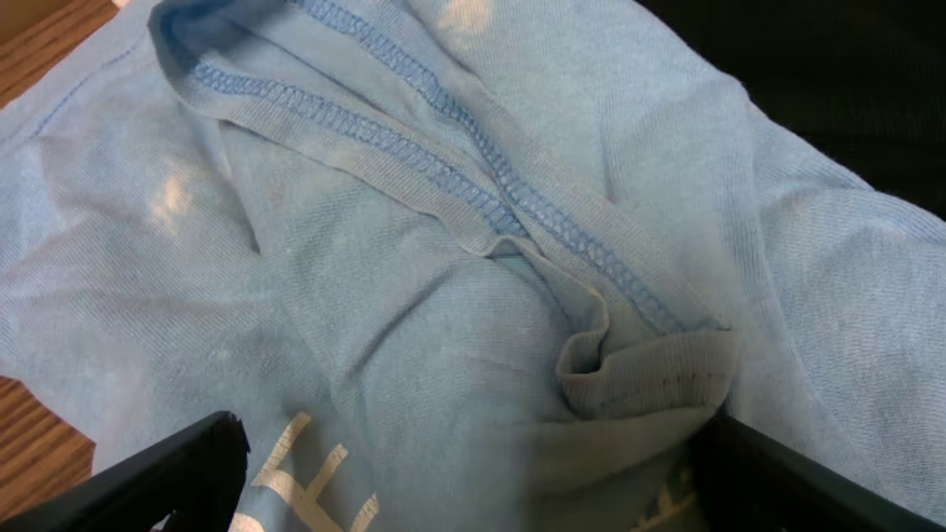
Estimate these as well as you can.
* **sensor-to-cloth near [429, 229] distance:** 12 cm
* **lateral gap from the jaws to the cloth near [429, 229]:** left: 1 cm
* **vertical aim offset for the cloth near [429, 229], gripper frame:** up: 3 cm
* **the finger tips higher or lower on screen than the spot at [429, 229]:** lower
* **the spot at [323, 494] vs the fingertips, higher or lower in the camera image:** lower
